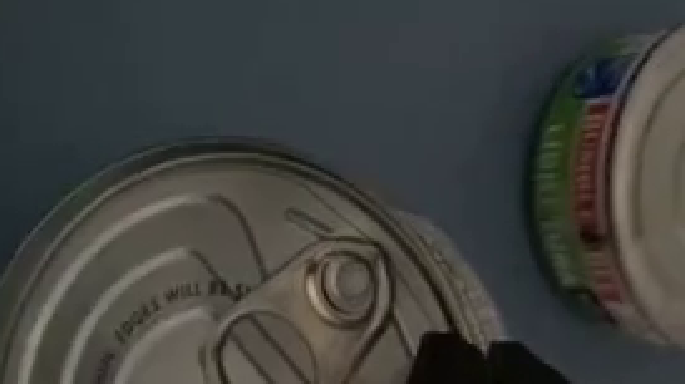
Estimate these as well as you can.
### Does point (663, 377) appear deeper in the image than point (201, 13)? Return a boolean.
true

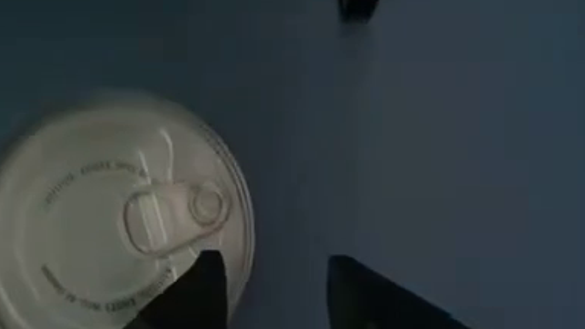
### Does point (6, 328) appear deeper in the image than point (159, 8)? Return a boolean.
false

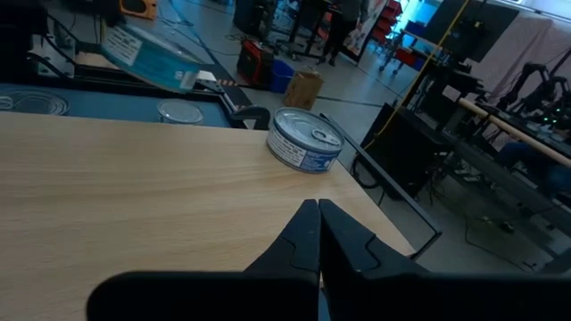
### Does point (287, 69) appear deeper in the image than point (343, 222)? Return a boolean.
true

